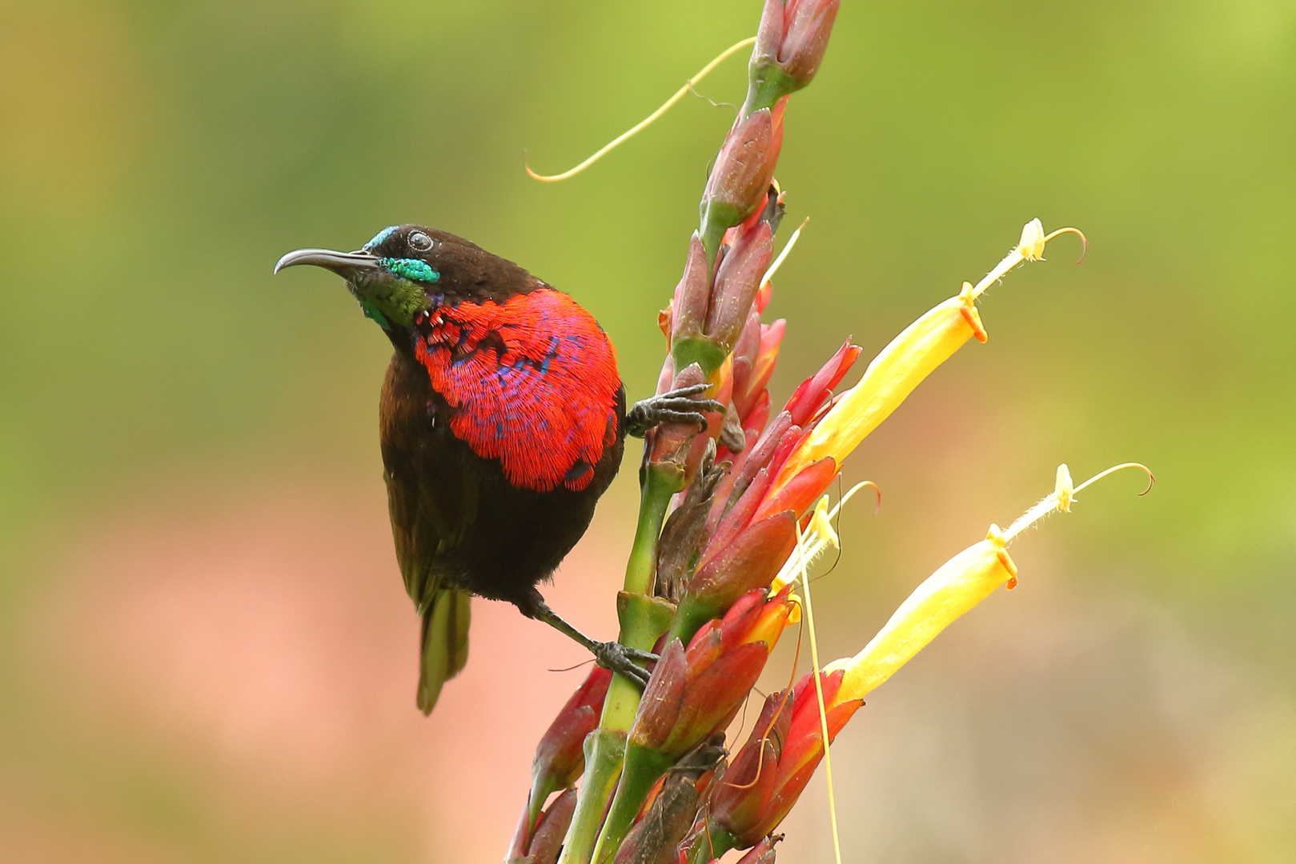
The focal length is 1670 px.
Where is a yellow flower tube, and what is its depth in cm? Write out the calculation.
Position in the image: (950, 595)
Edge pixels: (828, 706), (1134, 462)
Apparent size = sqrt((1134 - 828)**2 + (706 - 462)**2) = 391 px
Physical size ~ 7.7 cm
Distance from the camera = focal length * physical size / apparent size = 1670 * 7.7 / 391 = 32.9 cm
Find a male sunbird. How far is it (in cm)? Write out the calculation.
Position in the image: (489, 432)
Edge pixels: (446, 234), (523, 614)
Apparent size = sqrt((523 - 446)**2 + (614 - 234)**2) = 388 px
Physical size ~ 9.0 cm
Distance from the camera = focal length * physical size / apparent size = 1670 * 9.0 / 388 = 38.7 cm
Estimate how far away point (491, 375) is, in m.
0.377
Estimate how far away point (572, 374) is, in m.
0.380
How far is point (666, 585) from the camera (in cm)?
32.0
